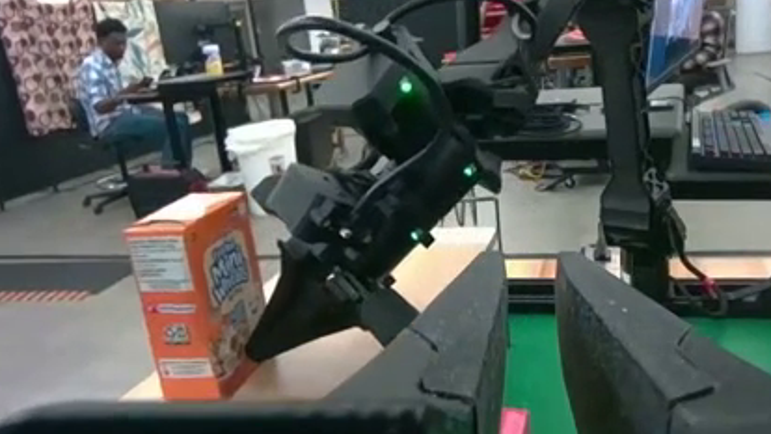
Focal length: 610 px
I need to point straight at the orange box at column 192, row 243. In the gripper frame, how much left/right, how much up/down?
Left 18.5 cm, then down 11.1 cm
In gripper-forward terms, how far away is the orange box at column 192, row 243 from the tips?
23.3 cm
